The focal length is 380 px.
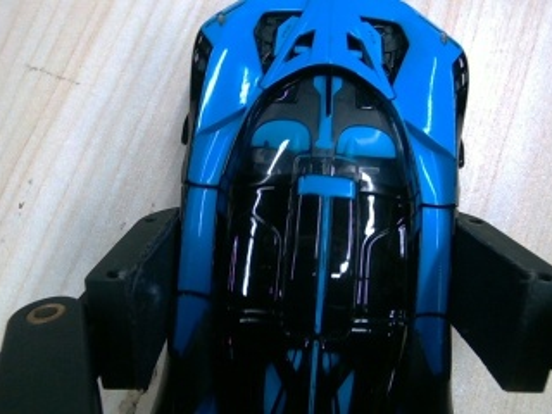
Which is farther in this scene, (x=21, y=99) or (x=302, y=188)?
(x=21, y=99)

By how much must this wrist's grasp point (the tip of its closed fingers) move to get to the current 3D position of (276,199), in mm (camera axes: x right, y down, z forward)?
(-9, -9, -37)

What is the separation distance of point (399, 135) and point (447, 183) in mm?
14

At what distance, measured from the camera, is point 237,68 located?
0.272 ft

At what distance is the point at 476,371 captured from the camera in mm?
105

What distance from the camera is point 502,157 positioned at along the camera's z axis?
4.40 inches

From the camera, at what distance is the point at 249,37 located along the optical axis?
0.276ft

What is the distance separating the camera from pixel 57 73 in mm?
120

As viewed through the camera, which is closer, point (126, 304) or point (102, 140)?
point (126, 304)

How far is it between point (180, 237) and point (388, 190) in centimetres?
4.5

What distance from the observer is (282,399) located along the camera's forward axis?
69 millimetres

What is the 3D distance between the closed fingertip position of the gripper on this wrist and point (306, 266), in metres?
0.043

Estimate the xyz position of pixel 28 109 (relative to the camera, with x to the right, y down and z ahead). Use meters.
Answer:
(-0.080, -0.031, 0.119)

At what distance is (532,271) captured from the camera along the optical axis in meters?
0.062

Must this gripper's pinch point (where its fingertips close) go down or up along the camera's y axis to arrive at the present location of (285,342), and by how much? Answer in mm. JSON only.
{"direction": "down", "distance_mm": 18}

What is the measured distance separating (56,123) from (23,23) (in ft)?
0.122

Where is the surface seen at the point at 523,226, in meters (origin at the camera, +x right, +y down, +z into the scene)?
(0.073, 0.006, 0.109)

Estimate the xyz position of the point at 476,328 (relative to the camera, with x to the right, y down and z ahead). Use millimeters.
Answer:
(40, 24, 74)

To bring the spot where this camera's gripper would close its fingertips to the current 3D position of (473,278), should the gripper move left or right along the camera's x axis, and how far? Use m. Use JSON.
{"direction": "right", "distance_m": 0.030}

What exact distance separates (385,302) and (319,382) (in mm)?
19

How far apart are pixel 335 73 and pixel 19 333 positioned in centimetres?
7.4

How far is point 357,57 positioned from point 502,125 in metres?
0.060

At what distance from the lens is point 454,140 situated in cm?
7.8

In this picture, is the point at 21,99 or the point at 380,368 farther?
the point at 21,99

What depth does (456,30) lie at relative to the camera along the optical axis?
0.117 m
